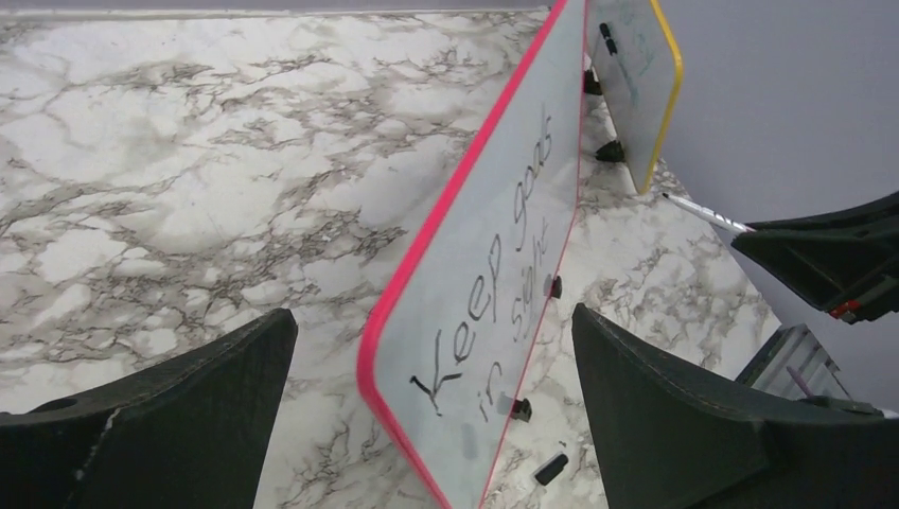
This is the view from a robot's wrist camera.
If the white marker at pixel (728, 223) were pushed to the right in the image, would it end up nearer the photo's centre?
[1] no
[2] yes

[1] no

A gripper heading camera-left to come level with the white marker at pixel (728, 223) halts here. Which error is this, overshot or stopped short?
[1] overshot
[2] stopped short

[1] overshot

